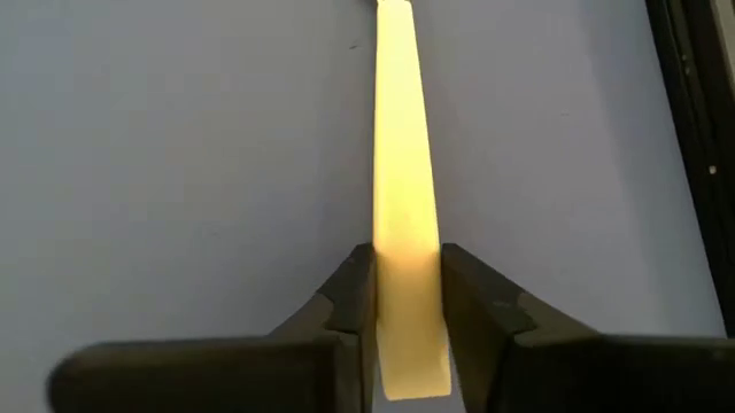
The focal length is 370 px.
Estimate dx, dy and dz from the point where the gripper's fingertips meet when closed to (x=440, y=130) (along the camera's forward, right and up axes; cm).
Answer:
(0.2, 1.2, 4.2)

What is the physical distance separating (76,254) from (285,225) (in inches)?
2.08

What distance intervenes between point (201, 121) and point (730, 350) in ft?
0.36

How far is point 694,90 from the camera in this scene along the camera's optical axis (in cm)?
12.6

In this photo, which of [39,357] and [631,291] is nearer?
[39,357]

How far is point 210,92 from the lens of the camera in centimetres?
10.0

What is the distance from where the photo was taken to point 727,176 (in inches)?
4.92

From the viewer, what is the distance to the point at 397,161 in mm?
103

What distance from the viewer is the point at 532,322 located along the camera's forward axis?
0.209 ft

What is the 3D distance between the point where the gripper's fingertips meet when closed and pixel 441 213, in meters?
0.02

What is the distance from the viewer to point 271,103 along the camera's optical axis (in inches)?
4.05

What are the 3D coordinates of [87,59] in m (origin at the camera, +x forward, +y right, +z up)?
(0.095, -0.072, 0.039)

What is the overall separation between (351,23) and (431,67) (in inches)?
1.04

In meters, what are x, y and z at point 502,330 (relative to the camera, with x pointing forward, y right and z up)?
(0.064, 0.024, -0.021)

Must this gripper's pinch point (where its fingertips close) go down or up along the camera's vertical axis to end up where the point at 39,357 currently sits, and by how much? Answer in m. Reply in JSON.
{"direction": "down", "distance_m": 0.019}

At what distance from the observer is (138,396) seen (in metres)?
0.04

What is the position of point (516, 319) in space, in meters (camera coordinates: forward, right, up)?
(0.065, 0.026, -0.020)

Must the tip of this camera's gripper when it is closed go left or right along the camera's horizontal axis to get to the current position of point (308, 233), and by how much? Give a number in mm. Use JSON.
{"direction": "left", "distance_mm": 27}

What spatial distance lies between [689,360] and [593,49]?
116 mm

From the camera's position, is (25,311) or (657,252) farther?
(657,252)

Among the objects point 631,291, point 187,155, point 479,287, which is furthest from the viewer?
point 631,291

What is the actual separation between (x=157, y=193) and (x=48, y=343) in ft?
0.15

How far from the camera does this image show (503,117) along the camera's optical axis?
11.4 centimetres

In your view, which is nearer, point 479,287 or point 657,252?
point 479,287

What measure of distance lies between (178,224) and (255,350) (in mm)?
76

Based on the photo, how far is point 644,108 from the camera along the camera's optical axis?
0.12 metres

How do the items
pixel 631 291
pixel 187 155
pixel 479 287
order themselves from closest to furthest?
pixel 479 287, pixel 187 155, pixel 631 291
